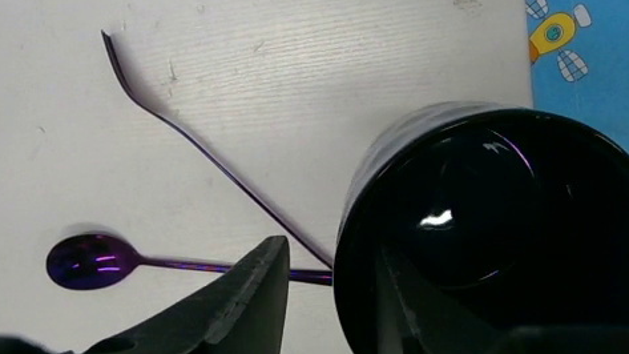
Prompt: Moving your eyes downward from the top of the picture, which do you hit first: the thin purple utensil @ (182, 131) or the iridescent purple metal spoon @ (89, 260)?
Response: the thin purple utensil

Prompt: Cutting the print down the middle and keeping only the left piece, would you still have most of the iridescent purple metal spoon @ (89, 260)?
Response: yes

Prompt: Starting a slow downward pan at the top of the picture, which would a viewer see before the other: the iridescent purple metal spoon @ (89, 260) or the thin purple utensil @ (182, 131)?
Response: the thin purple utensil

